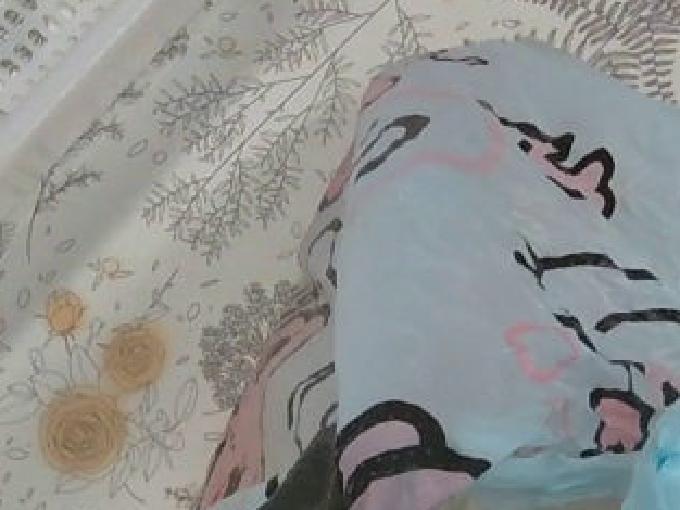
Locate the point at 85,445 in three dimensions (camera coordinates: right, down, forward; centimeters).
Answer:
(-11.4, 8.6, 37.7)

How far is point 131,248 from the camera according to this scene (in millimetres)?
395

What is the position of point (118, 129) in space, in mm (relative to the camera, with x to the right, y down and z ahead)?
(-103, -58, 408)

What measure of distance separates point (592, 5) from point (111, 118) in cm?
23.1

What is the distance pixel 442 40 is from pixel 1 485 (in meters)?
0.29

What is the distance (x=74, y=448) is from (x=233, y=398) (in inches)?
2.94

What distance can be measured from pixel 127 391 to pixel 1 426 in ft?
0.19

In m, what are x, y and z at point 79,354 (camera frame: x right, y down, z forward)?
(-0.118, 0.045, 0.386)

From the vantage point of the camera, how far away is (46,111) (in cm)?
29.7

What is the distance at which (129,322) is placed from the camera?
0.39 m

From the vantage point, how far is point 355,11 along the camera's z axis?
1.361 feet

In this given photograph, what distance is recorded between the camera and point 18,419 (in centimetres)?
38.1

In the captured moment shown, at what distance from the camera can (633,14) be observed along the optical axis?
40.8 cm

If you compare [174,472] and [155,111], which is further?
[155,111]

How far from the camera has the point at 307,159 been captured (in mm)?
401

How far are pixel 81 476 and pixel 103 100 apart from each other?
0.17m

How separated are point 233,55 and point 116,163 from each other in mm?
75

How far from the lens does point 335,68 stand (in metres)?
0.41

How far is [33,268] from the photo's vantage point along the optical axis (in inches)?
15.57
